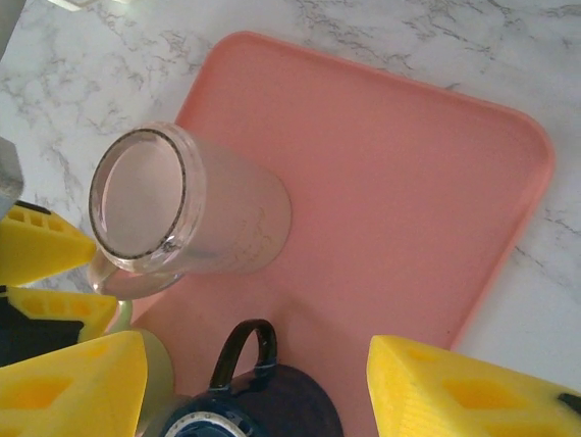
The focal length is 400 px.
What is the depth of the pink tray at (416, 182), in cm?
27.5
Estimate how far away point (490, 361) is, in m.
0.226
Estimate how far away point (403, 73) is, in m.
0.278
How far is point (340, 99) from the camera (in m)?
0.294
